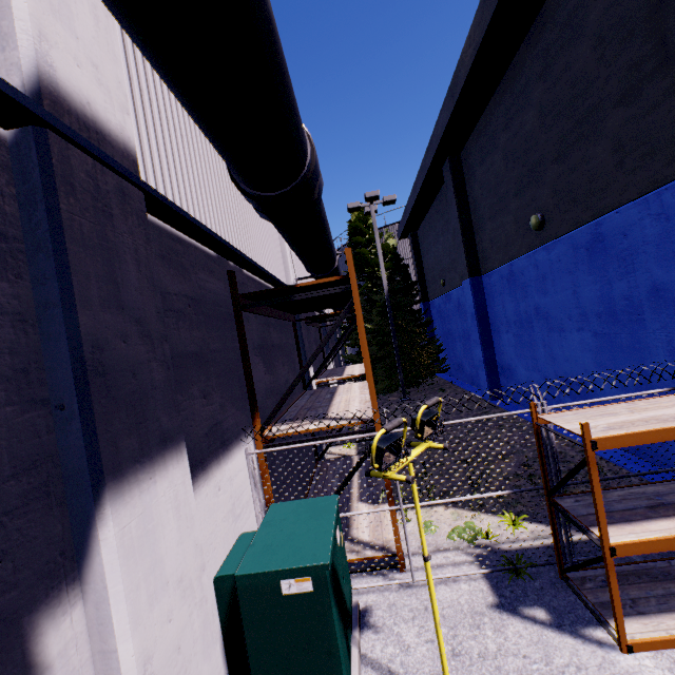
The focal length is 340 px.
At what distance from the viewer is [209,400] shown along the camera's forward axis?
3.91 meters

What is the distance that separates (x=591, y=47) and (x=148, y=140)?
8.16 m

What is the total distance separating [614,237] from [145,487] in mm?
8571

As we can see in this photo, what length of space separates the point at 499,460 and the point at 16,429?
8.79 meters

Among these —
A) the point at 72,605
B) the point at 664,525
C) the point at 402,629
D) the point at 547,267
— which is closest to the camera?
the point at 72,605

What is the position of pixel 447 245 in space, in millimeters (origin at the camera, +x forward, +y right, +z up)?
(17266, 5638, 4721)

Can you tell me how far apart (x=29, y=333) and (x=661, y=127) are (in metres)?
8.37

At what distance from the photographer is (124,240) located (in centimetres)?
255

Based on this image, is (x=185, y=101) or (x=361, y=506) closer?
(x=185, y=101)

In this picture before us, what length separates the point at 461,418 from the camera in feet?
39.6

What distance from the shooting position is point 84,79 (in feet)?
7.91

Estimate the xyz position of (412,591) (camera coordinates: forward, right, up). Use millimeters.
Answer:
(4539, 1014, -3411)

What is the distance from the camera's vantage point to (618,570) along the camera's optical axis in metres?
4.20

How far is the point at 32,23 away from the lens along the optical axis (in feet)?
6.66

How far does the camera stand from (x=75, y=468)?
6.41 ft

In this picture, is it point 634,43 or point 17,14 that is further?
point 634,43

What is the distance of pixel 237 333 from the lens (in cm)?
506

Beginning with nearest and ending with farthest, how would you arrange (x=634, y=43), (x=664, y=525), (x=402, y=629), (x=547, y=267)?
(x=664, y=525), (x=402, y=629), (x=634, y=43), (x=547, y=267)

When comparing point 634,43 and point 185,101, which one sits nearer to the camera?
point 185,101

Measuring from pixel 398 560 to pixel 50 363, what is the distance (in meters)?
4.99

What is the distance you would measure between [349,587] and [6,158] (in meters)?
5.00

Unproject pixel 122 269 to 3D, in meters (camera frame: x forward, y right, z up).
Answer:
(2.47, -1.57, 0.50)

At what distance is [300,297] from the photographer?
5074mm
